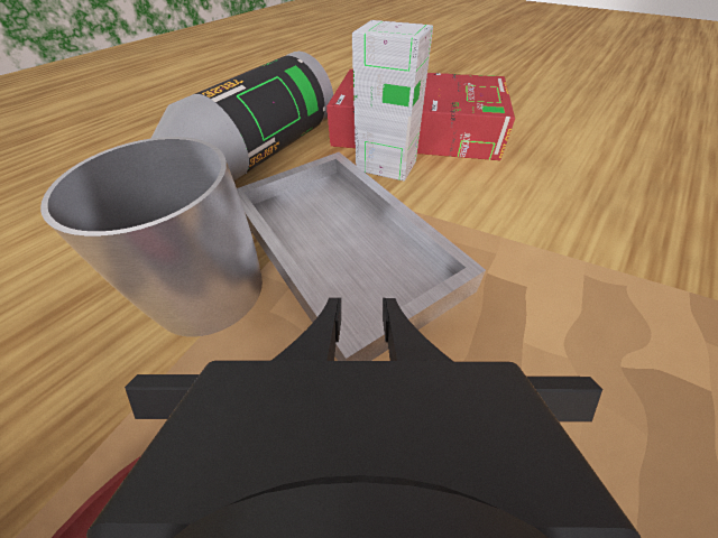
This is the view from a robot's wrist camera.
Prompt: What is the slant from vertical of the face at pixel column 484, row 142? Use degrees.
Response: 0

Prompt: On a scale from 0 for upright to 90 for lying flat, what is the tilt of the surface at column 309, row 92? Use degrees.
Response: 24

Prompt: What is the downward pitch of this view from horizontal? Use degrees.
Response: 49

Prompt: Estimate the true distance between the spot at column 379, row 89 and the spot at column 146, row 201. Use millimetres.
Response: 171

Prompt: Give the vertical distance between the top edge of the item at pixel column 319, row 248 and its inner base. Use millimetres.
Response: 13

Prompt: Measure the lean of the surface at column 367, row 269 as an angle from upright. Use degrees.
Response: 90

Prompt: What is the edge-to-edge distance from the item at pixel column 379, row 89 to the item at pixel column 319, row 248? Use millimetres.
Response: 14

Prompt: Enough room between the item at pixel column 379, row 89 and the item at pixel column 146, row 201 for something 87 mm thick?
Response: yes

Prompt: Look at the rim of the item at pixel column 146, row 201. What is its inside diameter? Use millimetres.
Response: 70

